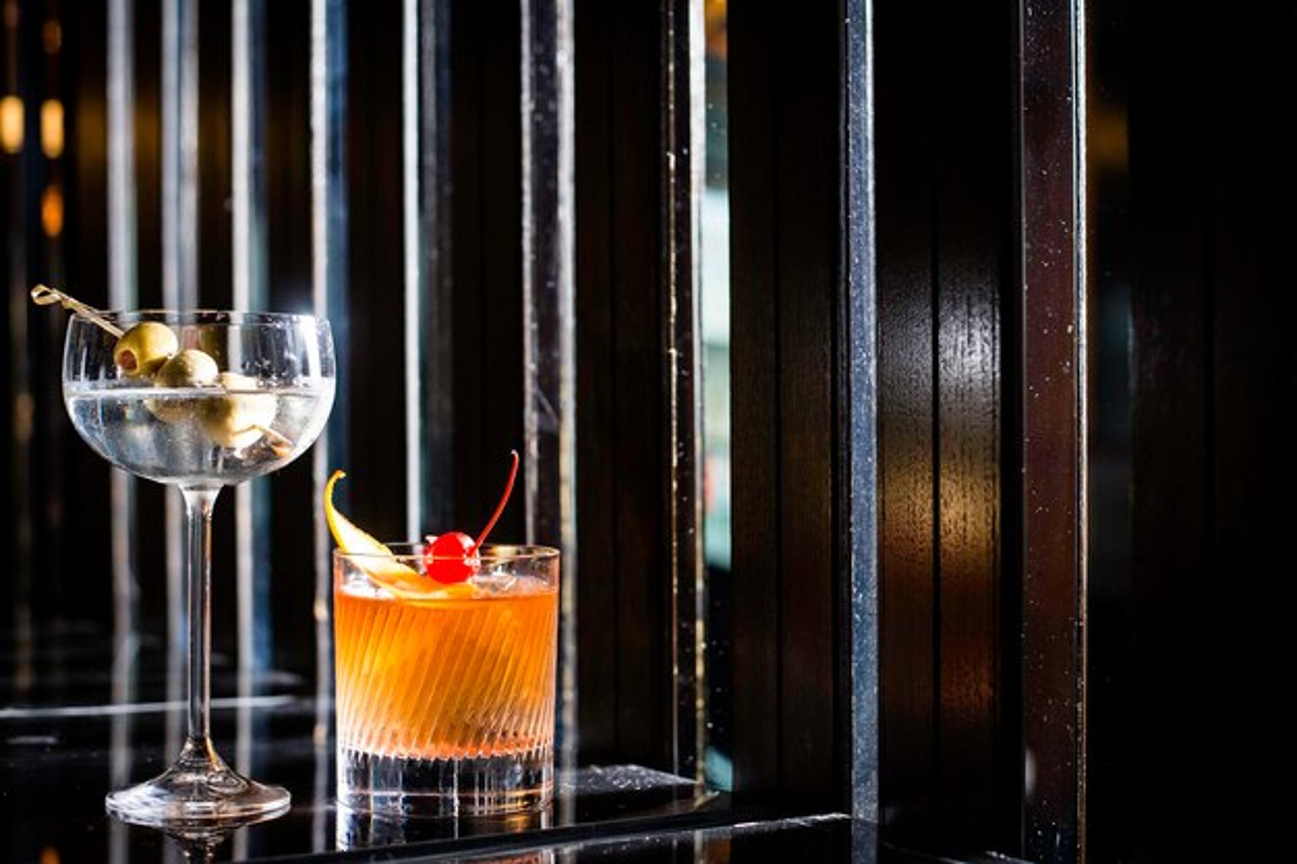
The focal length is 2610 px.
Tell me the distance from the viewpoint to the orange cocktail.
Roughly 91.1cm.

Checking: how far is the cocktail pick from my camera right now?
Roughly 92.0cm.

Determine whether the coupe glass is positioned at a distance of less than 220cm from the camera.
Yep.

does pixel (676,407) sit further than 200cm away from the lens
Nope.

